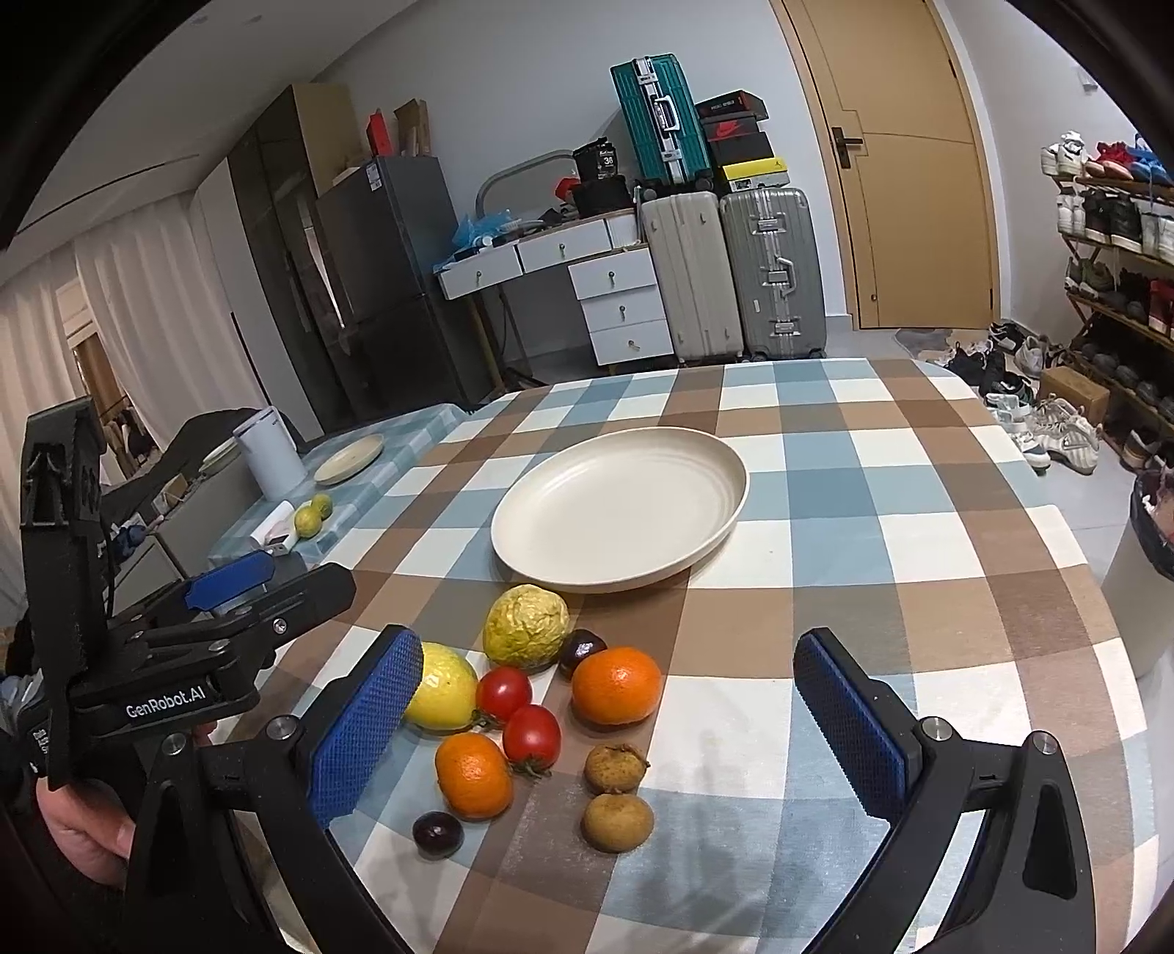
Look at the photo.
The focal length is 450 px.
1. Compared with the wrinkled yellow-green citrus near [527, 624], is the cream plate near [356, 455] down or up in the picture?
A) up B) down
A)
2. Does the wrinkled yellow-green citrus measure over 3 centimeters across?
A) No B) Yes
B)
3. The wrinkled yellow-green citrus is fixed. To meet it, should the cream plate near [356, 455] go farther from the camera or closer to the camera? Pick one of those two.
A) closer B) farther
A)
